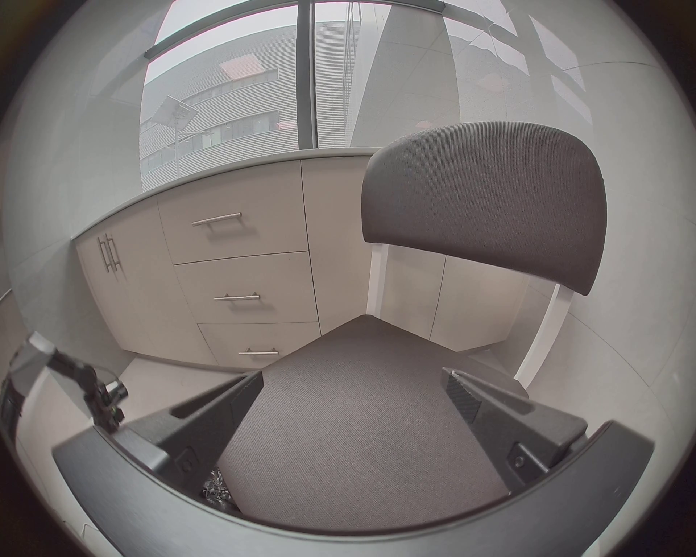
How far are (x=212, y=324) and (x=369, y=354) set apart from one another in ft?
1.854

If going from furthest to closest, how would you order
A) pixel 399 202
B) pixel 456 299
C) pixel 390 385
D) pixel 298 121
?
pixel 298 121 → pixel 456 299 → pixel 399 202 → pixel 390 385

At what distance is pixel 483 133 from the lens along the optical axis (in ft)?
0.578

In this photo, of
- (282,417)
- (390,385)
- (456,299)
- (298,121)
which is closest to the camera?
(282,417)

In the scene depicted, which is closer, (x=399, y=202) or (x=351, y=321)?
(x=399, y=202)

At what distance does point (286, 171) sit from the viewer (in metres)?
0.382

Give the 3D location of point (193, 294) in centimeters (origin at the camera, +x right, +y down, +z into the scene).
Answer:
(-50.0, 4.8, 49.7)

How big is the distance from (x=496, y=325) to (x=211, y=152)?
154.5 centimetres

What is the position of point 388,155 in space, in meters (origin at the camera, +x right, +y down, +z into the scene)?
(0.069, -0.214, 0.286)

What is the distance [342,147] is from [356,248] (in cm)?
24.2

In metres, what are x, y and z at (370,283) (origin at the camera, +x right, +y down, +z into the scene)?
(0.048, 0.010, 0.416)

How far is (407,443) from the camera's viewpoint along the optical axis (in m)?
0.161

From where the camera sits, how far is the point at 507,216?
18.4 centimetres

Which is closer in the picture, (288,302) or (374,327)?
(374,327)

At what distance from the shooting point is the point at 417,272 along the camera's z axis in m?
0.508

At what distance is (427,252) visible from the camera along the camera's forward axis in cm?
48.5

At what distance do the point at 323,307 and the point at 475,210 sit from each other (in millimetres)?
445

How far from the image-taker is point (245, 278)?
1.599 feet

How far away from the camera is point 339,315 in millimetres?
560

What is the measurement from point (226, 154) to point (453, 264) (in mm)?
1107

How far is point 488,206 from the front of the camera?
0.654ft

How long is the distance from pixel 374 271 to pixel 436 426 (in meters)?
0.300

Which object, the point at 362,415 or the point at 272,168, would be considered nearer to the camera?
the point at 362,415
